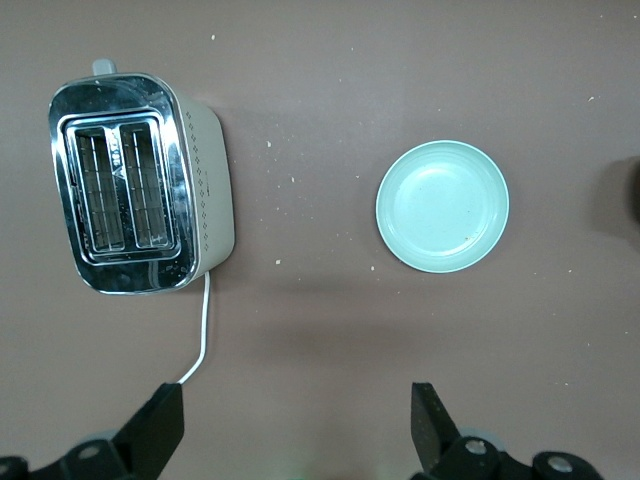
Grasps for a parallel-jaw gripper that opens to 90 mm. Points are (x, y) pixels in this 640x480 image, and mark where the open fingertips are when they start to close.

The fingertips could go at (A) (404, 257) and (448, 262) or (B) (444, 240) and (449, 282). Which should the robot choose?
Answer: B

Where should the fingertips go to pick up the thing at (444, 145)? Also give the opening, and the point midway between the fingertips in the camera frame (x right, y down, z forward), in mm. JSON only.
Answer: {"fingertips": [[373, 168], [413, 189]], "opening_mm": 70, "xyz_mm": [107, -100, 591]}

